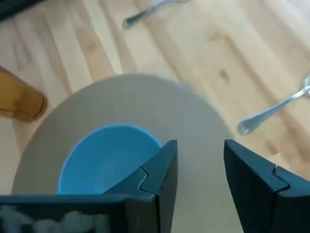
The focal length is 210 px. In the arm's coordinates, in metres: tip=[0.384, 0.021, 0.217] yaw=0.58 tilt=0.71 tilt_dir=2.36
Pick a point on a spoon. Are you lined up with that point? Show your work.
Spoon: pixel (296, 97)
Where the gripper would land if lowered vertically: (219, 175)
Offset right in the image ≈ 0.129 m
Offset up in the image ≈ 0.120 m
Image right, in the arm's axes = (cos(yaw), sin(yaw)) = (cos(0.58), sin(0.58)) = (0.836, 0.548)
Image up, in the arm's axes = (-sin(yaw), cos(yaw)) = (-0.548, 0.836)
Move = offset right · image right + offset up · image up = 0.129 · (0.836, 0.548) + 0.120 · (-0.548, 0.836) = (0.042, 0.171) m
New position = tip + move = (0.384, 0.021) + (0.042, 0.171) = (0.426, 0.192) m
Distance to move = √(0.042² + 0.171²) = 0.176 m
Lined up (within 0.02 m)? 0.176 ≥ 0.02, so no
